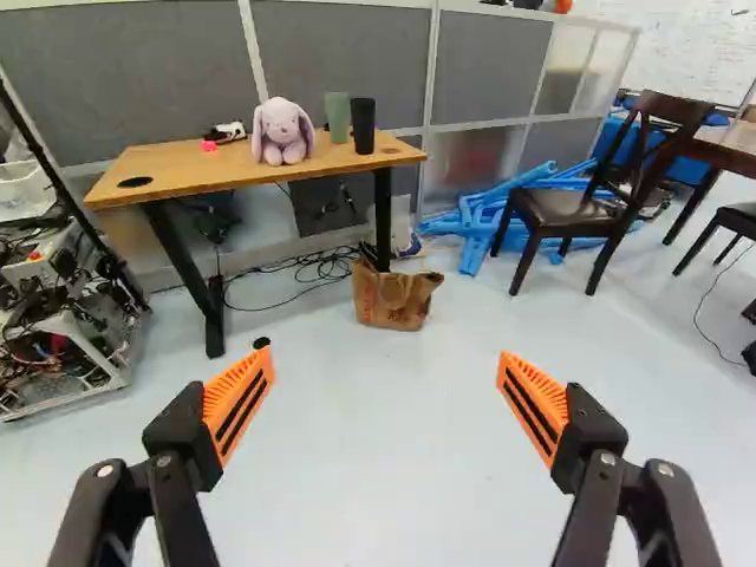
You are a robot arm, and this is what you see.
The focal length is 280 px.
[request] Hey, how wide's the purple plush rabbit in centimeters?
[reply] roughly 18.8 centimeters
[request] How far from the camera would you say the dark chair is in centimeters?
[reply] roughly 137.2 centimeters
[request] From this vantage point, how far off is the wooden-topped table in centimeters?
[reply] roughly 87.2 centimeters
